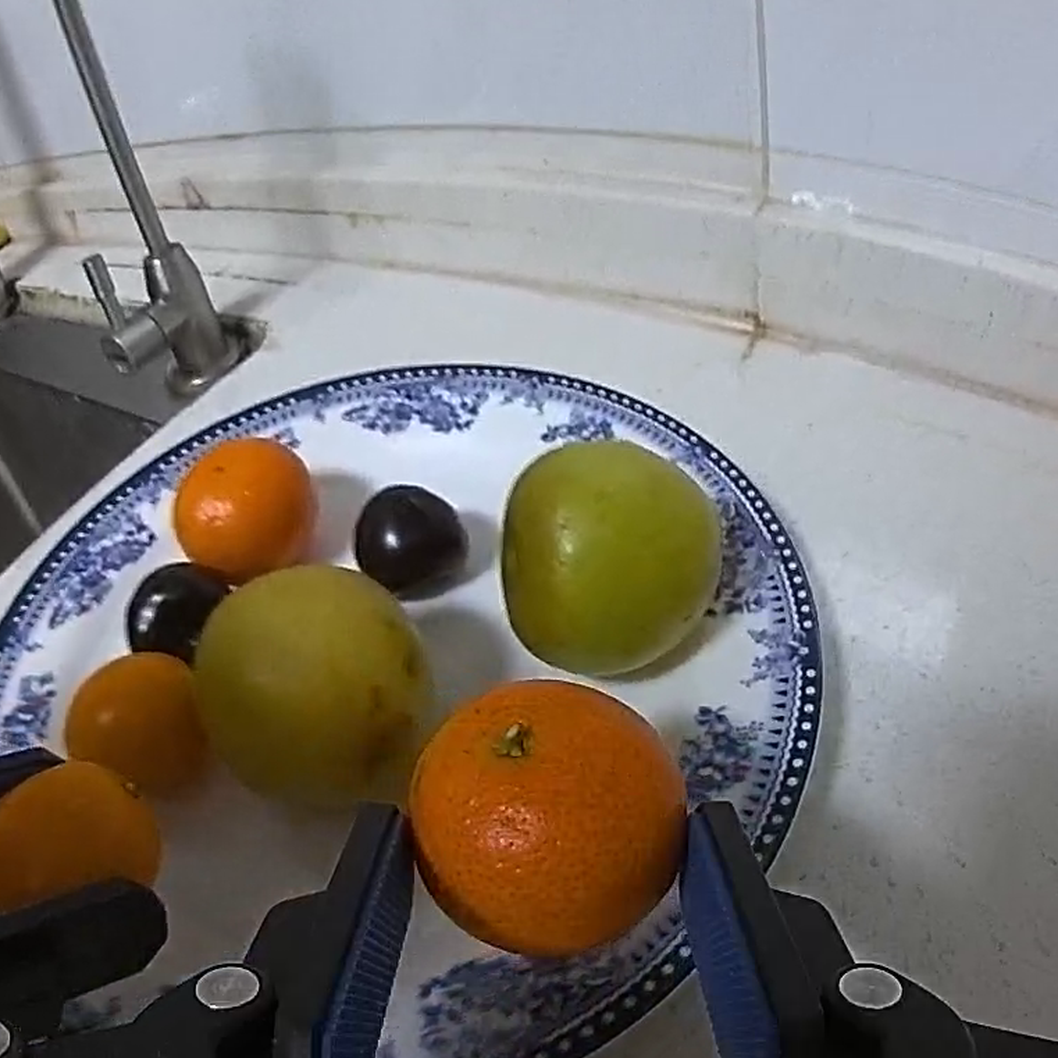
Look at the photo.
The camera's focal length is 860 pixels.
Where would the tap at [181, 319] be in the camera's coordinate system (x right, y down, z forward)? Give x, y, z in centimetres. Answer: [-15.0, -11.3, 32.0]
